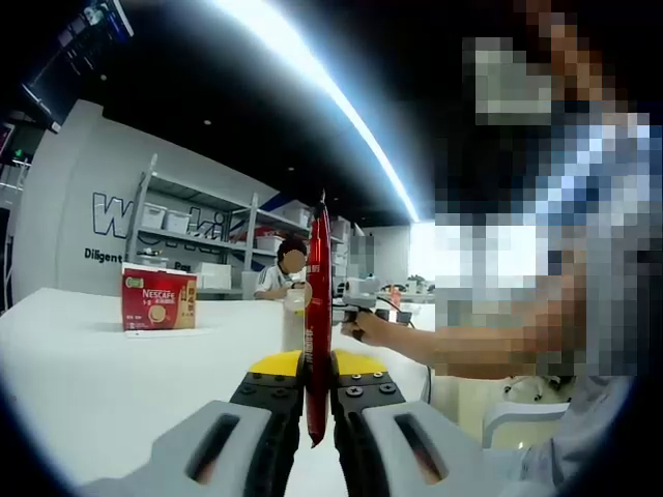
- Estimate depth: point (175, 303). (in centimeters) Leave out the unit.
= 52.7
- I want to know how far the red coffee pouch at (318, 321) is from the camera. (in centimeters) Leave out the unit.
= 9.8
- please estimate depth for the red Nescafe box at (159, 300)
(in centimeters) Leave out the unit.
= 47.8
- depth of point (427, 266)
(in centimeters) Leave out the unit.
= 447.5
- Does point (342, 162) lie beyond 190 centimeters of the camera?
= yes
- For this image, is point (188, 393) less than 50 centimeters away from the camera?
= yes
